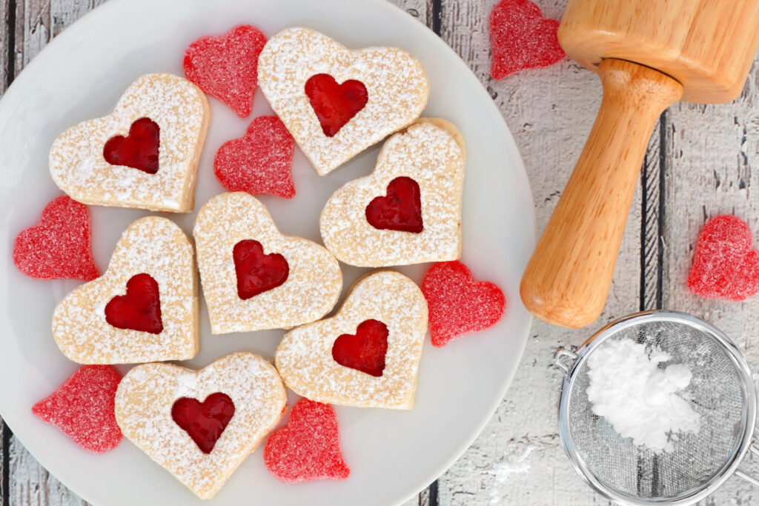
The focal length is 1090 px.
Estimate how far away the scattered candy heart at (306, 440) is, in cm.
43.3
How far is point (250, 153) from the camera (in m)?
0.43
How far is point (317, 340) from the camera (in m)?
0.42
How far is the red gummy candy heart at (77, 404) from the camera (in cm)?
43.2
